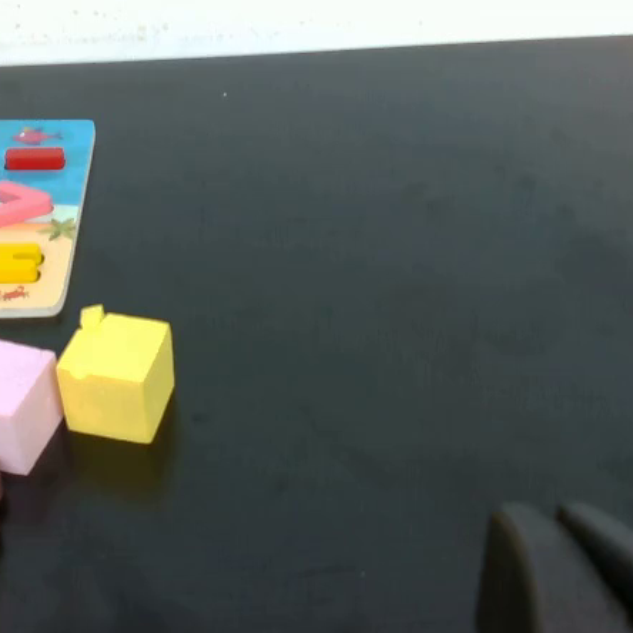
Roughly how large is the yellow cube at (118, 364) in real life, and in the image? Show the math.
True span: about 5.1 cm
Opposite edges: (100, 437), (130, 317)
Span in the image = sqrt((130 - 100)^2 + (437 - 317)^2) = 124 px
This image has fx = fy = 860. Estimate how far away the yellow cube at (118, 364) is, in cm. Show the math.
Depth = focal length * true span / span in the image = 860 * 5.1 / 124 = 35.4 cm
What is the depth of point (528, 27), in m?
0.655
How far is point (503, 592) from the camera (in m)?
0.103
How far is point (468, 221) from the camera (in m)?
0.475
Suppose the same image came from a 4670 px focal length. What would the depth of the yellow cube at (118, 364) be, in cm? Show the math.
Depth = focal length * true span / span in the image = 4670 * 5.1 / 124 = 192.1 cm
